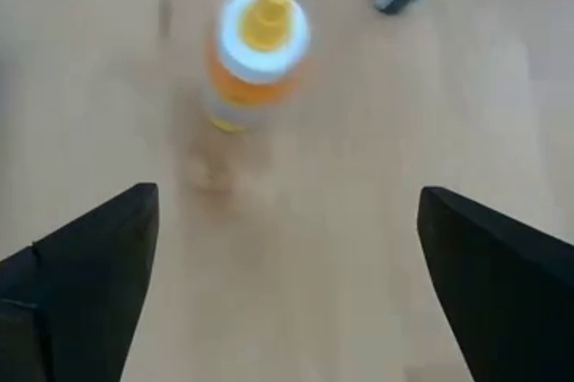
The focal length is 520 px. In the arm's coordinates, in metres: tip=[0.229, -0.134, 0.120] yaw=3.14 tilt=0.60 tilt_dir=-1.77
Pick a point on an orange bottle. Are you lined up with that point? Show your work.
Orange bottle: at (257, 46)
Spot straight below the gripper: (226, 225)
Error right in the picture ≈ -0.001 m
Error up in the picture ≈ 0.048 m
Picture right, in the arm's axes = (cos(yaw), sin(yaw)) = (cos(3.14), sin(3.14)) = (-1.000, 0.002)
Picture up, in the arm's axes = (-sin(yaw), cos(yaw)) = (-0.002, -1.000)
Move = error right × picture right + error up × picture up = -0.001 × (-1.000, 0.002) + 0.048 × (-0.002, -1.000) = (0.001, -0.048) m
Target = tip + move = (0.229, -0.134) + (0.001, -0.048) = (0.230, -0.182) m
Length of the move = √(0.001² + (-0.048)²) = 0.048 m
Lined up (within 0.02 m)? 0.048 ≥ 0.02, so no
